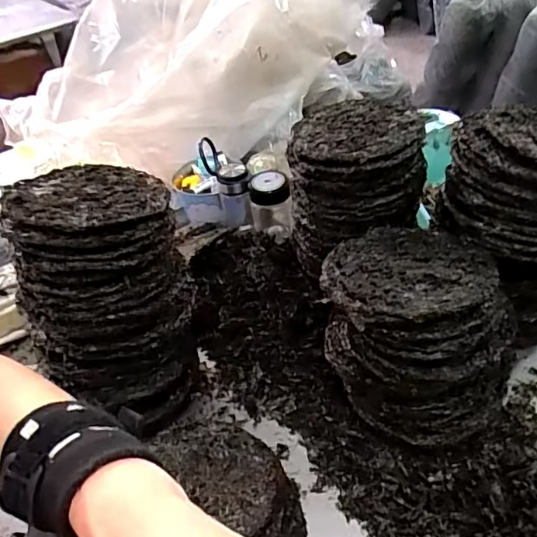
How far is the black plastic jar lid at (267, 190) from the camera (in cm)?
90.2
